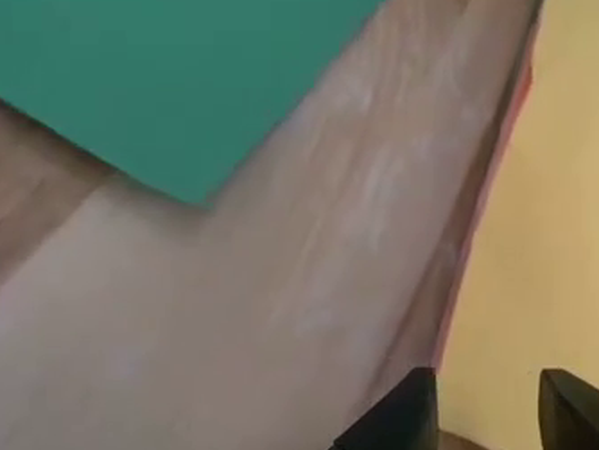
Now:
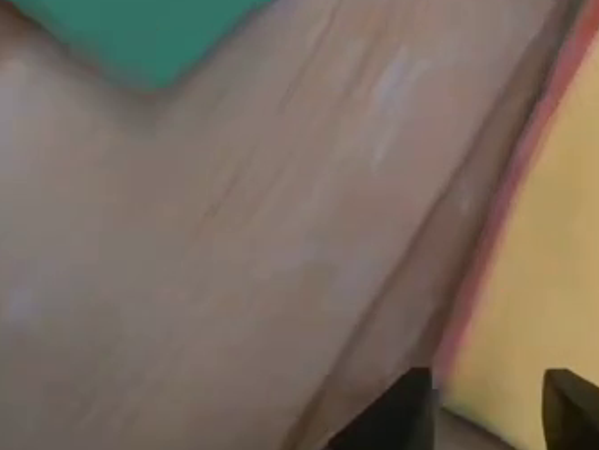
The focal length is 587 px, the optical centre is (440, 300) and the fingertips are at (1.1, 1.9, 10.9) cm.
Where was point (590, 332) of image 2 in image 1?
[566, 353]
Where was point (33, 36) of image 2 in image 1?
[111, 178]
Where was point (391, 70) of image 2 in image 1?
[377, 164]
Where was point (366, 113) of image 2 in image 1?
[362, 200]
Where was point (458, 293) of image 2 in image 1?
[441, 323]
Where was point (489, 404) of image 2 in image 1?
[482, 424]
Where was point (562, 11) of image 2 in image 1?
[501, 95]
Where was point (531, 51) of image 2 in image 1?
[488, 130]
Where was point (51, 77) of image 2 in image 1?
[125, 208]
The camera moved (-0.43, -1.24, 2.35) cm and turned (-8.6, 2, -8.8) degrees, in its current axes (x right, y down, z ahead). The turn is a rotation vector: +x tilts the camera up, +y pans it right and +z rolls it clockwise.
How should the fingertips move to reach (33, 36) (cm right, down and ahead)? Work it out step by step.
In image 1: (111, 178)
Lens distortion: small
Corrected for the turn = (111, 178) rotated by (8.6, -2, 8.8) degrees = (97, 24)
Parallax in x = 97 - 33 = 64 px
Pixels from centre = 97 - 440 = -343 px
Depth = (focal length * move right - pixels from centre * move ahead) / parallax = (587 * (-0.43) - (-343) * 2.35) / 64 = (-252.41 - (-806.05)) / 64 = 553.64 / 64 = 8.7 cm
Right of the camera = (x - centre x) * depth / focal length = (33 - 440) * 8.7 / 587 = -6.0 cm
Down from the camera = (y - centre y) * depth / focal length = (36 - 300) * 8.7 / 587 = -3.9 cm
From the fingertips = (right, down, depth) - fingertips = (-6.0, -3.9, 8.7) - (1.1, 1.9, 10.9) = (-7.1, -5.8, -2.2) cm
If I closed now, would that point be between the fingertips? no
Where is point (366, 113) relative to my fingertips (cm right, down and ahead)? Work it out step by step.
In image 1: (362, 200)
Lens distortion: small
Corrected for the turn = (362, 200) rotated by (8.6, -2, 8.8) degrees = (362, 93)
Parallax in y = 93 - 113 = -20 px
Pixels from centre = 93 - 300 = -207 px
Depth = (focal length * move down - pixels from centre * move ahead) / parallax = (587 * (-1.24) - (-207) * 2.35) / (-20) = (-727.88 - (-486.45)) / (-20) = -241.43 / (-20) = 12.1 cm
Right of the camera = (x - centre x) * depth / focal length = (366 - 440) * 12.1 / 587 = -1.5 cm
Down from the camera = (y - centre y) * depth / focal length = (113 - 300) * 12.1 / 587 = -3.9 cm
From the fingertips = (right, down, depth) - fingertips = (-1.5, -3.9, 12.1) - (1.1, 1.9, 10.9) = (-2.6, -5.8, 1.2) cm
If I closed now, would that point be between the fingertips? no
